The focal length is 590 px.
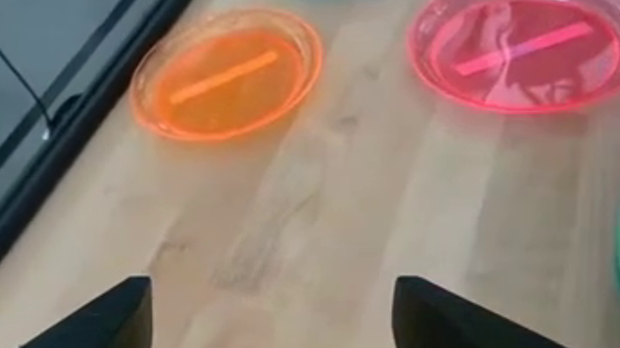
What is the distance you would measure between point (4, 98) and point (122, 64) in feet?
6.053

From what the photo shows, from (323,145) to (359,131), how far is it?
27mm

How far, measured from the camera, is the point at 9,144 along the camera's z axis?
1890 millimetres

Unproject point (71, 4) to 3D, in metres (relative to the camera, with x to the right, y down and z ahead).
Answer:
(-1.020, -0.729, 2.435)

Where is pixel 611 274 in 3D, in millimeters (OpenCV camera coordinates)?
(157, 54, 333)

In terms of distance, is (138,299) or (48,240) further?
(48,240)

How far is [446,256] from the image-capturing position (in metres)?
0.353

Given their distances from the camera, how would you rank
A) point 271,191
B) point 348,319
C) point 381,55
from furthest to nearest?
1. point 381,55
2. point 271,191
3. point 348,319

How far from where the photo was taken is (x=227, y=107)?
464 millimetres

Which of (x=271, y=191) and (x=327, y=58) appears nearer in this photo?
(x=271, y=191)

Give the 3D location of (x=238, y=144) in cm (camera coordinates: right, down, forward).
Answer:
(-5.4, -2.2, 43.9)

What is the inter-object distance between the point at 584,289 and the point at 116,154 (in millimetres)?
331

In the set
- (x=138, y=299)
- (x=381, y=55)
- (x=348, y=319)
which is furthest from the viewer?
(x=381, y=55)

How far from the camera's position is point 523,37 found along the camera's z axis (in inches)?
18.23

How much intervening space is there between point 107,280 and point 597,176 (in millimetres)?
310

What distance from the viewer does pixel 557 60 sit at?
442 millimetres

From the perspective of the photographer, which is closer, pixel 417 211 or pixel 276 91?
pixel 417 211

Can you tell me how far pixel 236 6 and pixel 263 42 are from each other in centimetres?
7.5

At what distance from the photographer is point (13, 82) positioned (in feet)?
6.957

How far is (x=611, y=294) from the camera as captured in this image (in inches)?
12.80

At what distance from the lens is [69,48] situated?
221.9 centimetres

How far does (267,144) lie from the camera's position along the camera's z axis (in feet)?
1.427

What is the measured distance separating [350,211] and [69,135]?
9.44 inches
